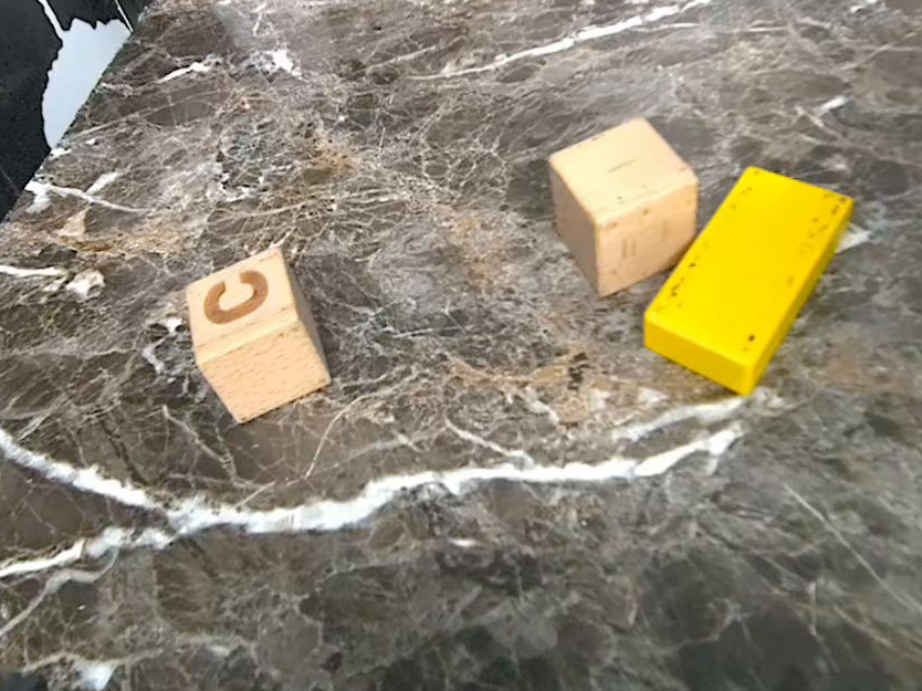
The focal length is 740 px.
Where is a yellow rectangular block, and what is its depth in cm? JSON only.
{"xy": [742, 283], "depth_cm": 18.6}
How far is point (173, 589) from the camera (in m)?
0.189
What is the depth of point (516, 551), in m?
0.174
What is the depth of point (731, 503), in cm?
16.8
